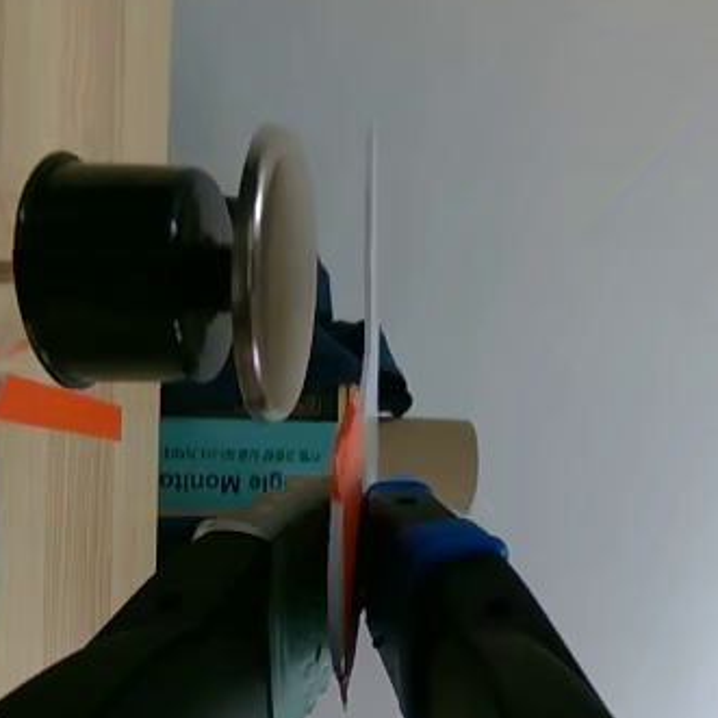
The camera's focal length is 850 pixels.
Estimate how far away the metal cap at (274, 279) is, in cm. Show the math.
Physical size ≈ 4.8 cm
Endpoints: (274, 126), (274, 419)
Size in pixels = 419 − 126 = 293 px
Distance from the camera = focal length × physical size ÷ size in pixels = 850 × 4.8 ÷ 293 = 13.9 cm
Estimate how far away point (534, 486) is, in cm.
134.7
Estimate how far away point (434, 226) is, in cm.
106.6
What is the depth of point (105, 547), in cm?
46.2
